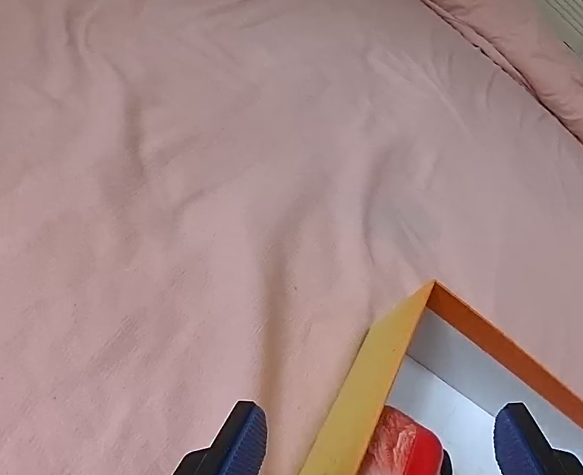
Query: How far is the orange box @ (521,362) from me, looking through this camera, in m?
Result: Somewhere near 0.224 m.
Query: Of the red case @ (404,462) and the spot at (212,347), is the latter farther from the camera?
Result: Yes
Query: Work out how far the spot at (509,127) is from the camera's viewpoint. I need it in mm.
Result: Maybe 609 mm.
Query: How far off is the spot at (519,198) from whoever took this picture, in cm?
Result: I'd say 47.6 cm.
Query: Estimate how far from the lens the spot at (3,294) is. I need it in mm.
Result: 181 mm or so.
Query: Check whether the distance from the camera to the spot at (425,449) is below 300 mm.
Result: Yes
